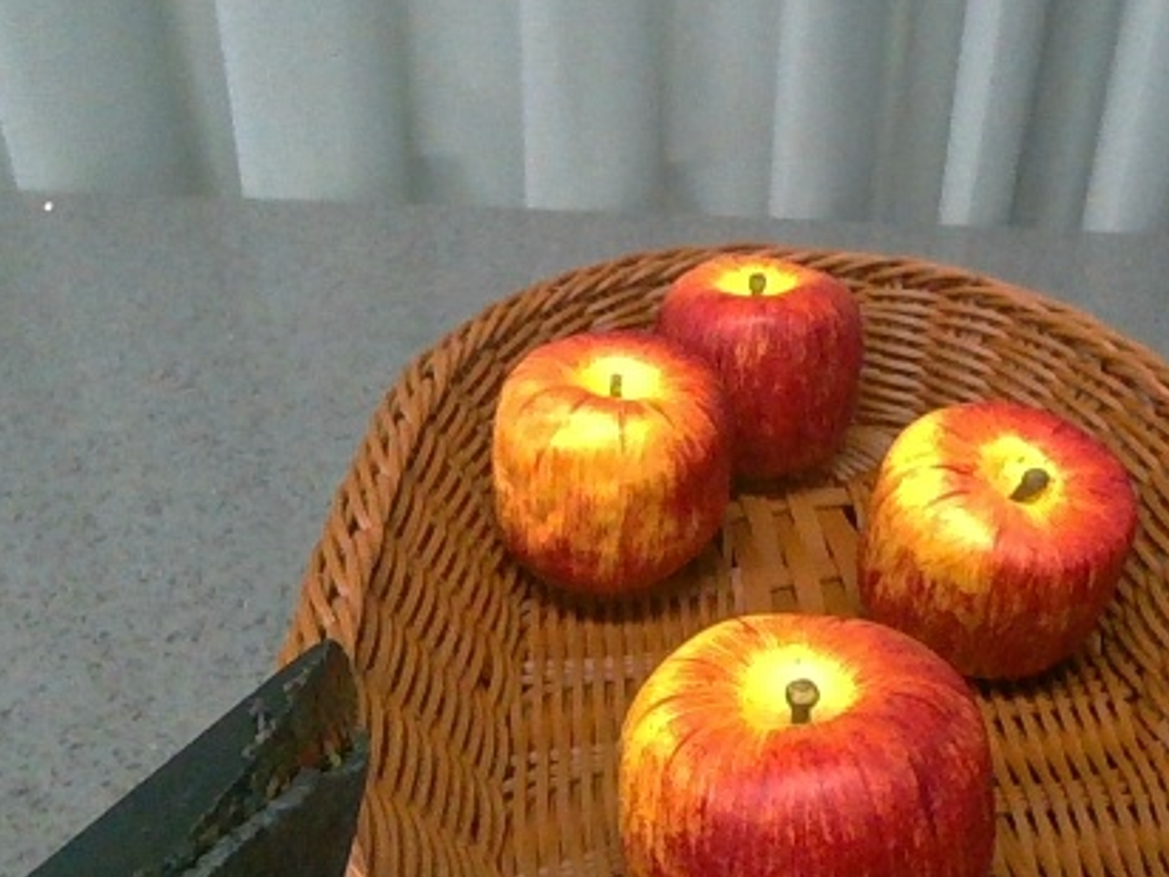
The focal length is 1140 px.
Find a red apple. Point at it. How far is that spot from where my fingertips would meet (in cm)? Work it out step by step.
Where the fingertips would meet: pixel (808, 658), depth: about 10.2 cm
Red apple: pixel (776, 324), depth: about 34.3 cm
Ahead = object depth - fingertip depth = 34.3 - 10.2 = 24.1 cm
Right of the fingertips: about 1.1 cm
Down from the fingertips: about -5.0 cm
Total distance = sqrt(ahead^2 + right^2 + down^2) = sqrt(24.1^2 + 1.1^2 + (-5.0)^2) = 24.6 cm
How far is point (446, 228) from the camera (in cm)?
62.6
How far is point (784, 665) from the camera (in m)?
0.217
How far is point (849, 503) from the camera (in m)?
0.374
